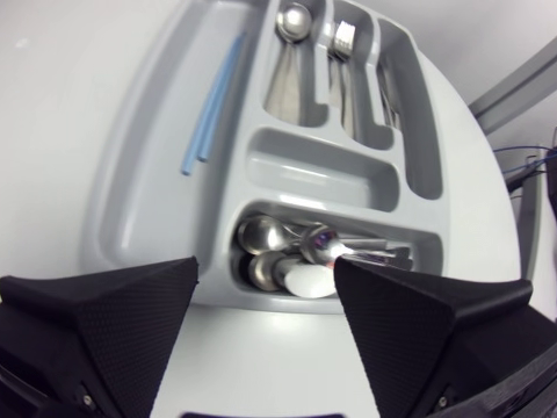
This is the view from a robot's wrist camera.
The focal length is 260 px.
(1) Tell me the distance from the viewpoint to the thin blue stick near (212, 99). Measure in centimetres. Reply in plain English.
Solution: Its depth is about 21.2 cm.
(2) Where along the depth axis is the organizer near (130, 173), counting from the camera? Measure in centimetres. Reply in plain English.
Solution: Its depth is about 16.6 cm.
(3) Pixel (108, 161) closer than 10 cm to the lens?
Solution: no
